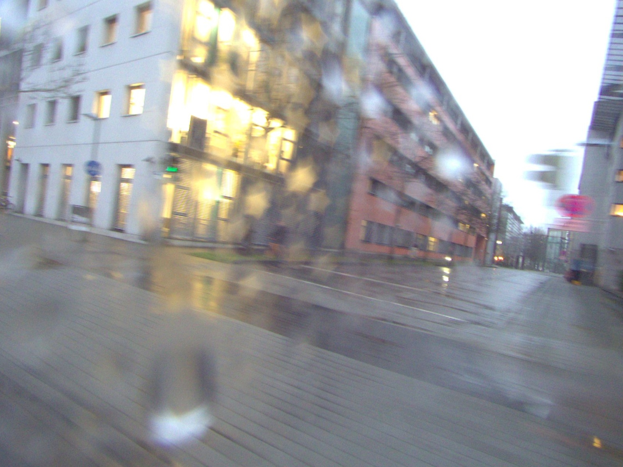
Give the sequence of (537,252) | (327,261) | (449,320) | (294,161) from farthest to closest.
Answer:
(294,161) → (327,261) → (537,252) → (449,320)

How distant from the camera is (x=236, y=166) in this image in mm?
19531

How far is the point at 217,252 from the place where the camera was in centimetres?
1614

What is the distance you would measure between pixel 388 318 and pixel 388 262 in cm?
1828

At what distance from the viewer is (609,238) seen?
3497 cm

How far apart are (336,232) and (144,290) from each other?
75.1ft

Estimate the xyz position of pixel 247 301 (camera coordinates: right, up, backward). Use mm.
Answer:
(-1282, -1303, -7654)

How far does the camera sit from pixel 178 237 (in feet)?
55.9

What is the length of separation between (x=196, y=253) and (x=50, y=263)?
5.76 m

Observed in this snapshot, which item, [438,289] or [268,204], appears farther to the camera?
[268,204]

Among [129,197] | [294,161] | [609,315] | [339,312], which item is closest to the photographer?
[339,312]

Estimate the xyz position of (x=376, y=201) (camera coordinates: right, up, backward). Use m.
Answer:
(5.75, 2.70, -34.31)

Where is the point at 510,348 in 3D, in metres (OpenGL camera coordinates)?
(3.40, -1.90, -6.63)

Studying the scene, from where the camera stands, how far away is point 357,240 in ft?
105

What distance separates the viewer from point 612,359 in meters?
6.72

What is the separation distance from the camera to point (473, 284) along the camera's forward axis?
19.6m

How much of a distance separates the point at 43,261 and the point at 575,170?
10832 millimetres

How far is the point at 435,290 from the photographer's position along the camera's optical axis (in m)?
14.4

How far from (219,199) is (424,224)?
33.3 metres

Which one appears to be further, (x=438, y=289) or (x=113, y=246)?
(x=438, y=289)

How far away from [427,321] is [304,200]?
17.5 metres

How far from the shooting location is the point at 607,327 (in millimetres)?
10330

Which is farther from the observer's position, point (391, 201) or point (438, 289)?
point (391, 201)
